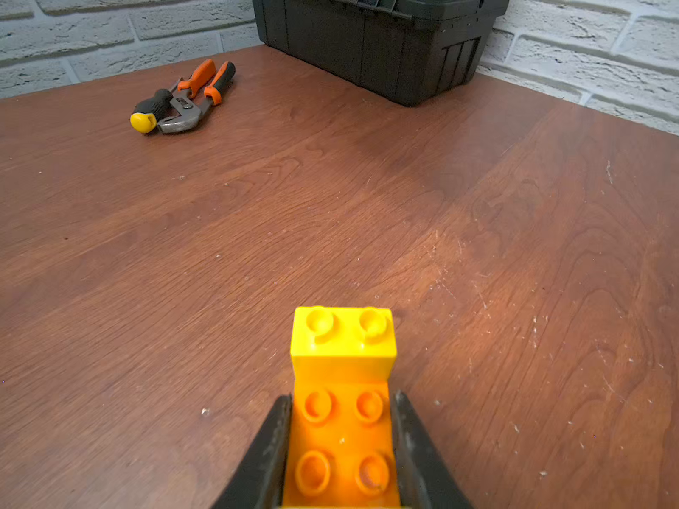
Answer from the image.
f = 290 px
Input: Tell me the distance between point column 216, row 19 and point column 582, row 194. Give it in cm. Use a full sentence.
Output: As the crow flies, point column 216, row 19 to point column 582, row 194 is 66.9 centimeters.
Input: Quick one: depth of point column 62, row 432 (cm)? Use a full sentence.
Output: Point column 62, row 432 is at a depth of 13.9 centimeters.
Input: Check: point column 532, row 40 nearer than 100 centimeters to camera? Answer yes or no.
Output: yes
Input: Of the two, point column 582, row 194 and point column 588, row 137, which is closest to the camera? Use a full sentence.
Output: Between point column 588, row 137 and point column 582, row 194, the nearer to the camera turns out to be point column 582, row 194.
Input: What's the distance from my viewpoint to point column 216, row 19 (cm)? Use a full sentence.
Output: In this image, the depth of point column 216, row 19 is roughly 55.5 centimeters.
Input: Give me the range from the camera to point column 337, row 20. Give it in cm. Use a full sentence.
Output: The z-distance from the camera to point column 337, row 20 is 41.0 centimeters.
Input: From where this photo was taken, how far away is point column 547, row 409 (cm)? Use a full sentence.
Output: Looking through the camera, point column 547, row 409 is about 15.5 centimeters away.
